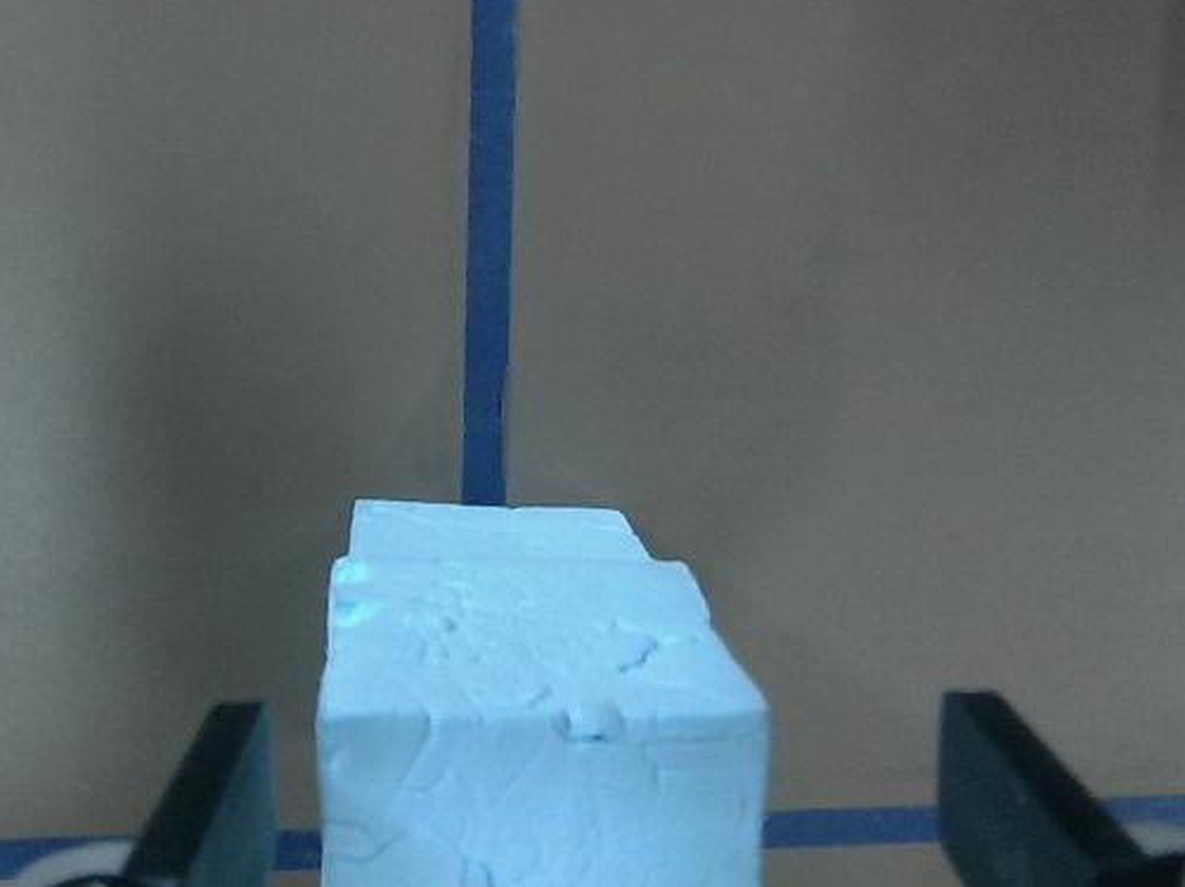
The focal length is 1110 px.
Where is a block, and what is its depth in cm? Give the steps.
Location: (540, 724)
Opposite edges: (320, 700), (762, 700)
Size in the image = 762 - 320 = 442 px
Real size ≈ 6.9 cm
Distance from the camera = focal length * real size / size in the image = 1110 * 6.9 / 442 = 17.3 cm
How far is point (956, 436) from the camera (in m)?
0.260
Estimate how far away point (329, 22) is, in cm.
23.2
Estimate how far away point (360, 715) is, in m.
0.166
